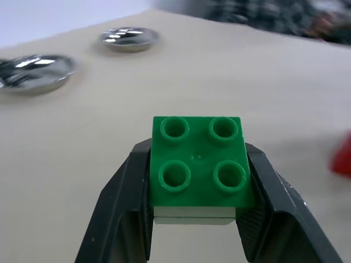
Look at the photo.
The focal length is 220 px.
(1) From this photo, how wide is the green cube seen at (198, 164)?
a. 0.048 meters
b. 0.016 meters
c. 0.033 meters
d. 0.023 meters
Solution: c
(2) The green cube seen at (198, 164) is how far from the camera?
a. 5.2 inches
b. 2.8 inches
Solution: b
